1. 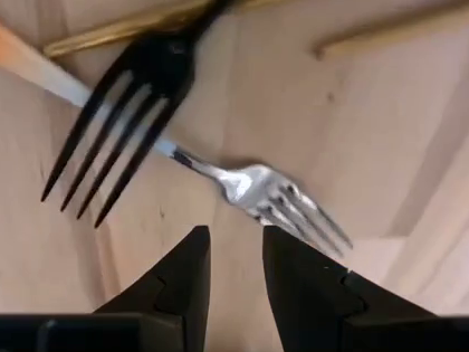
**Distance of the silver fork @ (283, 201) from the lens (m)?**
0.143 m

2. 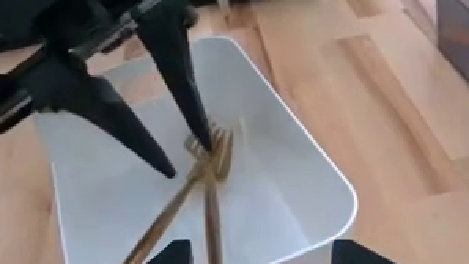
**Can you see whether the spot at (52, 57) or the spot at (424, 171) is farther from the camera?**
The spot at (424, 171)

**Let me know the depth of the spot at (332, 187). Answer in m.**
0.241 m

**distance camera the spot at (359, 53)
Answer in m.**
0.450 m

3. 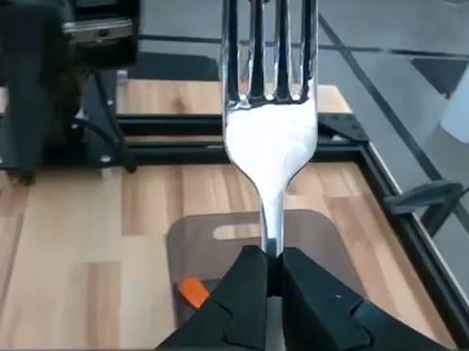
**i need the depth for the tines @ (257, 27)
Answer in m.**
0.113 m

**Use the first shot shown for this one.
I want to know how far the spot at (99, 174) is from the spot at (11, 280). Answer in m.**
0.068 m

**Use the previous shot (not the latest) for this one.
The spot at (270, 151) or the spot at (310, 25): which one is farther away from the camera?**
The spot at (310, 25)

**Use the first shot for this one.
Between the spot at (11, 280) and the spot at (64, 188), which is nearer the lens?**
The spot at (64, 188)

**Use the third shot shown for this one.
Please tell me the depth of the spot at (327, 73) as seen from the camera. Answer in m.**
2.630 m

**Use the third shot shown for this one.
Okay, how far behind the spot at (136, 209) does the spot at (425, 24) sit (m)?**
3.101 m

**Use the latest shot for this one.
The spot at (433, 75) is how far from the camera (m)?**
2.835 m

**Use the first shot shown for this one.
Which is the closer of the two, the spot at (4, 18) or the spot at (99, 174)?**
The spot at (4, 18)

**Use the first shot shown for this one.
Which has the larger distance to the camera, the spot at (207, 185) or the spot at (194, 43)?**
The spot at (207, 185)

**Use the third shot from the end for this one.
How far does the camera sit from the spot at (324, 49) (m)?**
0.107 m

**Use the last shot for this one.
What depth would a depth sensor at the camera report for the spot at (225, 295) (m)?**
0.075 m

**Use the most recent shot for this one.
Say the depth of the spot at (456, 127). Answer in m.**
2.269 m

